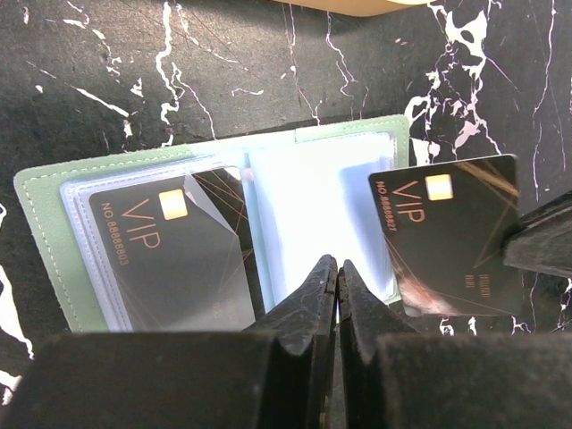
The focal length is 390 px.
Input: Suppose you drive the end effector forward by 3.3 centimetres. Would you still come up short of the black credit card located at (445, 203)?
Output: no
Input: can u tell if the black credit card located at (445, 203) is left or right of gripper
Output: Right, no doubt.
